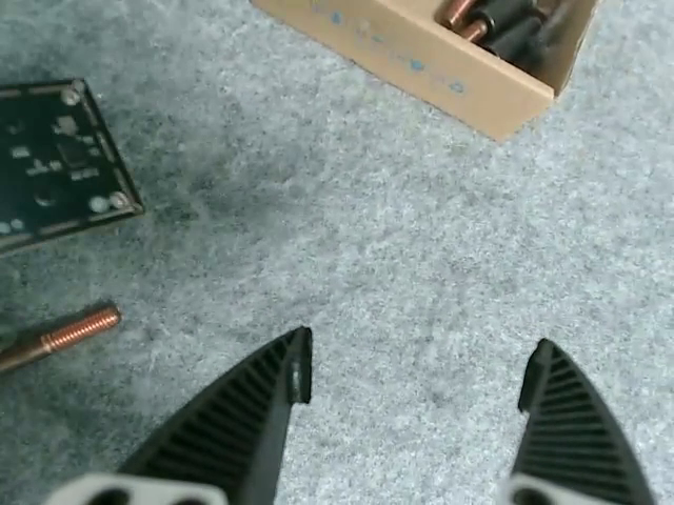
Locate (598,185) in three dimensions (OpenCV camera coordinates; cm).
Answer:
(13.8, -3.7, 26.5)

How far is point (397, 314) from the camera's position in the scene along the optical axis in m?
0.23

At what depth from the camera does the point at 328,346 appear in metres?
0.23

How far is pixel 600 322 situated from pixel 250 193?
0.19 m

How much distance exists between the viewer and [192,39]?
23.6 cm

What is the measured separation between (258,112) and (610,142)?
19.7cm

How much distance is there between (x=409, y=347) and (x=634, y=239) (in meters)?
0.14

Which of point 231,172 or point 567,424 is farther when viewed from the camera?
point 231,172

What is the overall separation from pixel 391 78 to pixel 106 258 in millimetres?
164

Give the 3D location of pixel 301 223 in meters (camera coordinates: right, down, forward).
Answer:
(-0.023, -0.014, 0.231)

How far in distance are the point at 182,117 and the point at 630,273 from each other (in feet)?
0.81

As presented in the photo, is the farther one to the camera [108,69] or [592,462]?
[108,69]

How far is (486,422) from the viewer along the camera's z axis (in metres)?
0.23

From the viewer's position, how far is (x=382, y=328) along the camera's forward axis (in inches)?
9.10

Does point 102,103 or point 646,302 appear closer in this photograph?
point 102,103

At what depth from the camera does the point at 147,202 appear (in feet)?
0.72

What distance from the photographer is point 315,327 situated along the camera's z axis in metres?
0.23

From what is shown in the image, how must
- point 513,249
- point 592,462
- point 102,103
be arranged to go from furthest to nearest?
point 513,249 → point 102,103 → point 592,462

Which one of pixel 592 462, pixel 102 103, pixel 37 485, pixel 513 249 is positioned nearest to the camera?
pixel 592 462

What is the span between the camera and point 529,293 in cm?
24.8

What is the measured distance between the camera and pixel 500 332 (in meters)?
0.24

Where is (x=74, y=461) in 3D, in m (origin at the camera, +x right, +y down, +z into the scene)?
(-0.115, 0.087, 0.198)

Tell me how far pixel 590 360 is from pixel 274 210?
0.18 m
